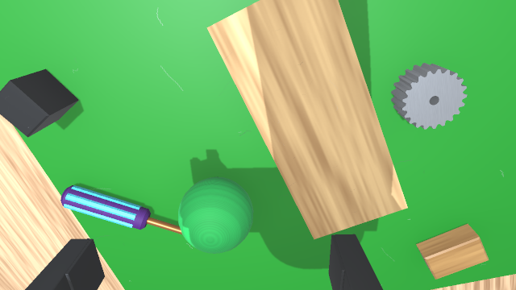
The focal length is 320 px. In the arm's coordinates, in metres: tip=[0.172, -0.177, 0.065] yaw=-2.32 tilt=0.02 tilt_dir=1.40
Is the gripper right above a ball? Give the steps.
Ball: at (215, 215)
Where the gripper would land: (244, 109)
Gap right in the image ≈ -0.021 m
Gap up in the image ≈ -0.063 m
Image right, in the arm's axes = (cos(yaw), sin(yaw)) = (cos(-2.32), sin(-2.32)) = (-0.681, -0.732)
Image up, in the arm's axes = (-sin(yaw), cos(yaw)) = (0.732, -0.681)
Move = gap right * image right + gap up * image up = -0.021 * (-0.681, -0.732) + (-0.063) * (0.732, -0.681) = (-0.032, 0.058) m
New position = tip + move = (0.172, -0.177) + (-0.032, 0.058) = (0.140, -0.119) m
Distance to move = sqrt((-0.032)^2 + 0.058^2) = 0.066 m
Lined up (within 0.02 m)? 0.066 >= 0.02, so no
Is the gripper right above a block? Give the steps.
Block: at (312, 109)
Where the gripper would land: (244, 109)
Gap right in the image ≈ 0.043 m
Gap up in the image ≈ 0.025 m
Image right, in the arm's axes = (cos(yaw), sin(yaw)) = (cos(-2.32), sin(-2.32)) = (-0.681, -0.732)
Image up, in the arm's axes = (-sin(yaw), cos(yaw)) = (0.732, -0.681)
Move = gap right * image right + gap up * image up = 0.043 * (-0.681, -0.732) + 0.025 * (0.732, -0.681) = (-0.011, -0.049) m
New position = tip + move = (0.172, -0.177) + (-0.011, -0.049) = (0.161, -0.226) m
Distance to move = sqrt((-0.011)^2 + (-0.049)^2) = 0.050 m
Lined up (within 0.02 m)? 0.050 >= 0.02, so no
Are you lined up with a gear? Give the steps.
Gear: at (426, 87)
Where the gripper would land: (244, 109)
Gap right in the image ≈ 0.130 m
Gap up in the image ≈ 0.021 m
Image right, in the arm's axes = (cos(yaw), sin(yaw)) = (cos(-2.32), sin(-2.32)) = (-0.681, -0.732)
Image up, in the arm's axes = (-sin(yaw), cos(yaw)) = (0.732, -0.681)
Move = gap right * image right + gap up * image up = 0.130 * (-0.681, -0.732) + 0.021 * (0.732, -0.681) = (-0.073, -0.109) m
New position = tip + move = (0.172, -0.177) + (-0.073, -0.109) = (0.099, -0.286) m
Distance to move = sqrt((-0.073)^2 + (-0.109)^2) = 0.131 m
Lined up (within 0.02 m)? 0.131 >= 0.02, so no
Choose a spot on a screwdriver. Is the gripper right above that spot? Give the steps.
Screwdriver: at (111, 209)
Where the gripper would land: (244, 109)
Gap right in the image ≈ -0.120 m
Gap up in the image ≈ -0.083 m
Image right, in the arm's axes = (cos(yaw), sin(yaw)) = (cos(-2.32), sin(-2.32)) = (-0.681, -0.732)
Image up, in the arm's axes = (-sin(yaw), cos(yaw)) = (0.732, -0.681)
Move = gap right * image right + gap up * image up = -0.120 * (-0.681, -0.732) + (-0.083) * (0.732, -0.681) = (0.021, 0.144) m
New position = tip + move = (0.172, -0.177) + (0.021, 0.144) = (0.193, -0.033) m
Distance to move = sqrt(0.021^2 + 0.144^2) = 0.146 m
Lined up (within 0.02 m)? 0.146 >= 0.02, so no
